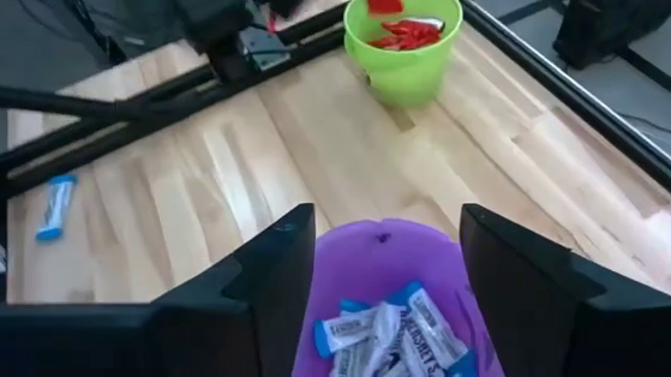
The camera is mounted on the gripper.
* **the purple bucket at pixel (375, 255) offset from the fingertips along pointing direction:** 20.4 cm.
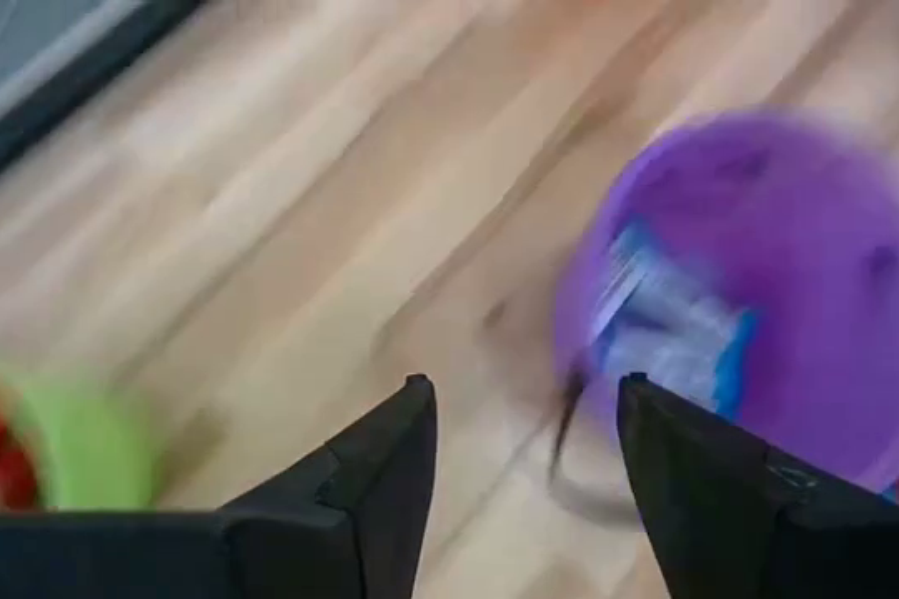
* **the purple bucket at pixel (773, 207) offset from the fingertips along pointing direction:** 20.4 cm.
